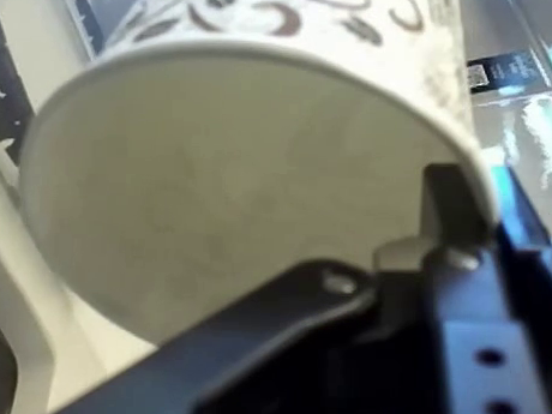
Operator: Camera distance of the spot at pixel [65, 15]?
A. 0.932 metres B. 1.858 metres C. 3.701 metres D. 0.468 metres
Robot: D. 0.468 metres
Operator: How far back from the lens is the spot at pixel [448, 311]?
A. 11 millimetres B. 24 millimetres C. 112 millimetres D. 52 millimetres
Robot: C. 112 millimetres
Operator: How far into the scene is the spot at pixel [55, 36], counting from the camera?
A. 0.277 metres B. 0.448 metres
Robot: B. 0.448 metres
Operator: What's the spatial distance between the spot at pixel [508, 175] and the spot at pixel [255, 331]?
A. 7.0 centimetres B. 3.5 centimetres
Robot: A. 7.0 centimetres
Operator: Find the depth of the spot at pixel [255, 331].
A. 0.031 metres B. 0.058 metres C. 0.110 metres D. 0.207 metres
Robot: C. 0.110 metres
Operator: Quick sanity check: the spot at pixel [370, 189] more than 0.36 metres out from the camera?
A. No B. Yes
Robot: A. No
